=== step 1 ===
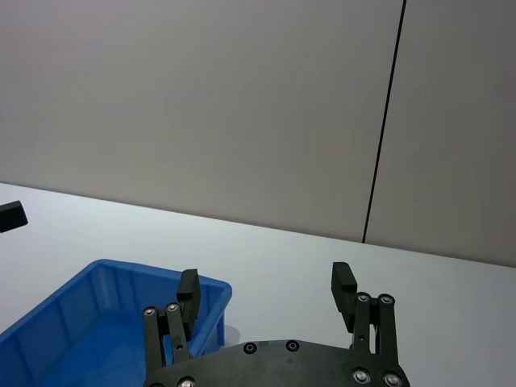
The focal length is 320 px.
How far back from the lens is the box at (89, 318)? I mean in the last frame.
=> 37.1 cm
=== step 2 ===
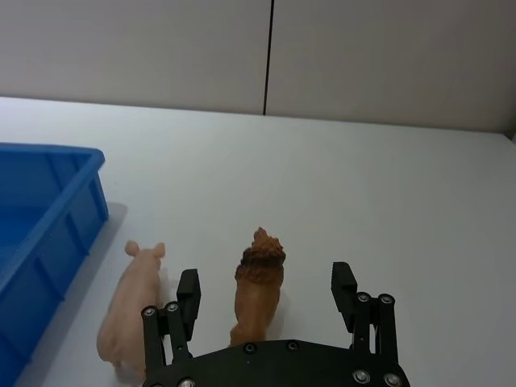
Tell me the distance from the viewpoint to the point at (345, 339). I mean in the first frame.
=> 37.3 cm
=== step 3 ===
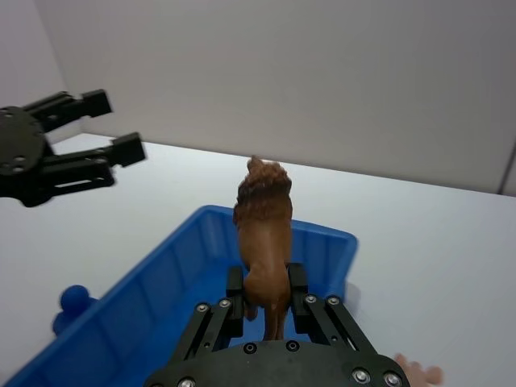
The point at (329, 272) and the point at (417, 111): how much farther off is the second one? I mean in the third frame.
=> 13.4 cm
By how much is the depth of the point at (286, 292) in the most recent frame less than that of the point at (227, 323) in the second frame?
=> 9.6 cm
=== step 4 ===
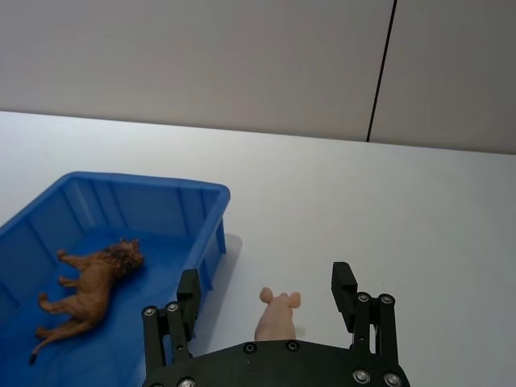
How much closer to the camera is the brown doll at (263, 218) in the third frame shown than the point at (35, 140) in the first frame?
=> 53.5 cm
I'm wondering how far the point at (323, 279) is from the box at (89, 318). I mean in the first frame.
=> 31.4 cm
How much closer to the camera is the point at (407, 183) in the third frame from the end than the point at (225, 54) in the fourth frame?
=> 7.6 cm
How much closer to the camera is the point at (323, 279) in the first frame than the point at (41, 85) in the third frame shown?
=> 27.3 cm
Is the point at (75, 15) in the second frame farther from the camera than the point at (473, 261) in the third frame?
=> Yes
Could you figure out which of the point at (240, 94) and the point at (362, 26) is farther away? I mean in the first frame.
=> The point at (240, 94)
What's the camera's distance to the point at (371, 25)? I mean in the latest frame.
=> 42.0 cm
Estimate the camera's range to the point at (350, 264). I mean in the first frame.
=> 50.3 cm
